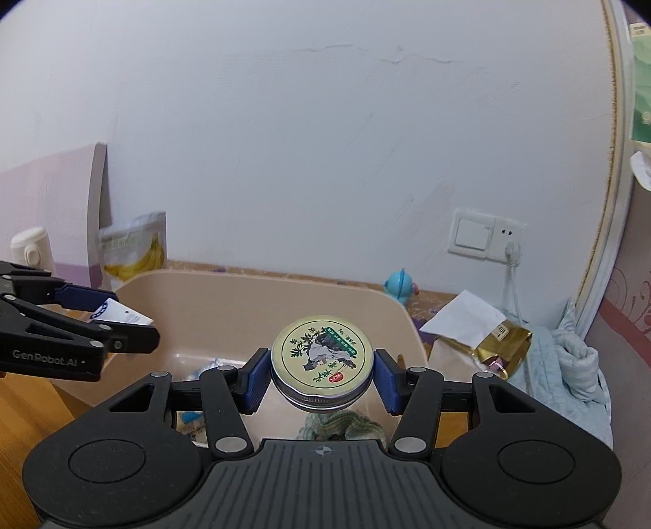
Operator: If I flick the gold foil packet seen at <500, 353> sideways toward whichever left-or-right border of the image is farthest, does it go left or right?
[A] right
[B] left
Robot: [B] left
Operator: Suppose the photo fades out column by column, beginning on the left. Is the gold foil packet seen at <500, 353> gone before the middle of the picture?
[A] yes
[B] no
Robot: [B] no
